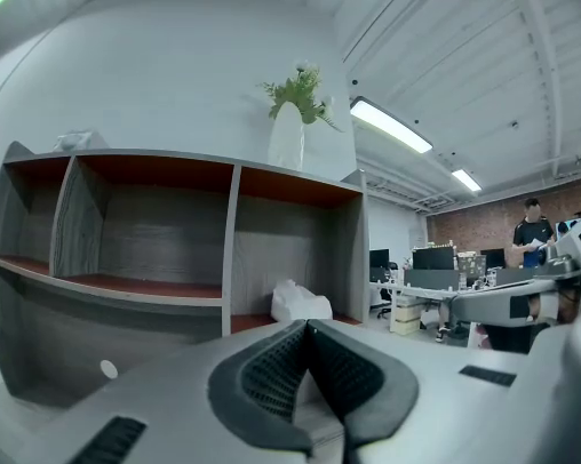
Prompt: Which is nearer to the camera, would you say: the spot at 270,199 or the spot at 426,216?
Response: spot at 270,199

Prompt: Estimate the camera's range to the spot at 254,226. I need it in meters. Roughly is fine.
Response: 0.38

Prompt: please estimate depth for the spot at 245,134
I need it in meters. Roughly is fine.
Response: 0.41

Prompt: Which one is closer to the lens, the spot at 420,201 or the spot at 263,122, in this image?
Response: spot at 263,122

